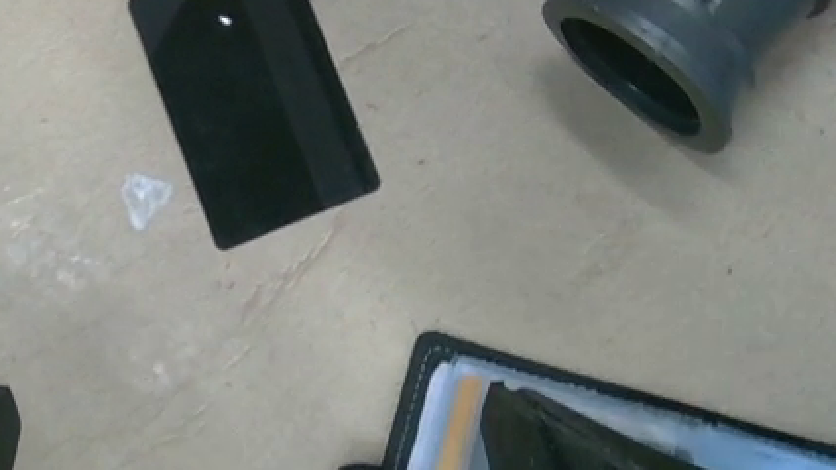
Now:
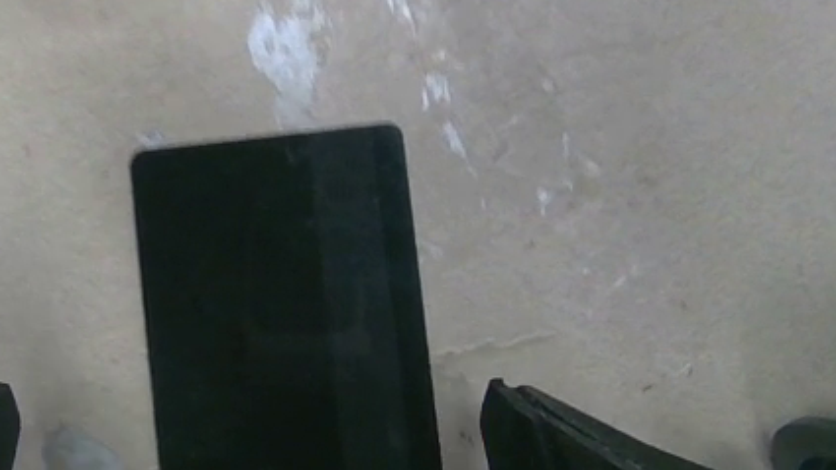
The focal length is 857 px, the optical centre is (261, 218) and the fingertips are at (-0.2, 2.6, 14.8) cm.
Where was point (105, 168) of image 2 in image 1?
[115, 15]
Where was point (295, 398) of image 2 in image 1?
[259, 113]
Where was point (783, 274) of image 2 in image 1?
out of view
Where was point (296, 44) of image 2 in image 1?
out of view
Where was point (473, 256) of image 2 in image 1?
out of view
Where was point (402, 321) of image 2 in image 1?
[310, 45]
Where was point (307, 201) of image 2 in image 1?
out of view
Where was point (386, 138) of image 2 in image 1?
out of view
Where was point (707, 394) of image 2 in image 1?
[523, 31]
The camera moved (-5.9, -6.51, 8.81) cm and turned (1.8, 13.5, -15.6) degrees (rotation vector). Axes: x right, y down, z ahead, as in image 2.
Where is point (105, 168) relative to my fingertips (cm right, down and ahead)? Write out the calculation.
Same point in image 1: (115, 15)
Lens distortion: small
With the camera's turn undone = (115, 15) rotated by (-1.8, -13.5, 15.6) degrees = (-39, -31)
Disparity in y = -31 − 168 = -199 px
Pixels from centre = -31 − 218 = -249 px
Depth = (focal length × move down − pixels from centre × move ahead) / disparity = (857 × (-6.51) − (-249) × 8.81) / (-199) = (-5579.07 − (-2193.69)) / (-199) = -3385.38 / (-199) = 17.0 cm
Right of the camera = (x − centre x) × depth / focal length = (105 − 261) × 17.0 / 857 = -3.1 cm
Down from the camera = (y − centre y) × depth / focal length = (168 − 218) × 17.0 / 857 = -1.0 cm
Offset = (right, down, depth) − fingertips = (-3.1, -1.0, 17.0) − (-0.2, 2.6, 14.8) = (-2.9, -3.6, 2.2) cm
Between the fingers? no
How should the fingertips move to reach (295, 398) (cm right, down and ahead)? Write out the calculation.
Same point in image 1: (259, 113)
Lens distortion: small
With the camera's turn undone = (259, 113) rotated by (-1.8, -13.5, 15.6) degrees = (82, 113)
Disparity in y = 113 − 398 = -285 px
Pixels from centre = 113 − 218 = -105 px
Depth = (focal length × move down − pixels from centre × move ahead) / disparity = (857 × (-6.51) − (-105) × 8.81) / (-285) = (-5579.07 − (-925.05)) / (-285) = -4654.02 / (-285) = 16.3 cm
Right of the camera = (x − centre x) × depth / focal length = (295 − 261) × 16.3 / 857 = 0.6 cm
Down from the camera = (y − centre y) × depth / focal length = (398 − 218) × 16.3 / 857 = 3.4 cm
Offset = (right, down, depth) − fingertips = (0.6, 3.4, 16.3) − (-0.2, 2.6, 14.8) = (0.8, 0.8, 1.5) cm
Between the fingers? maybe
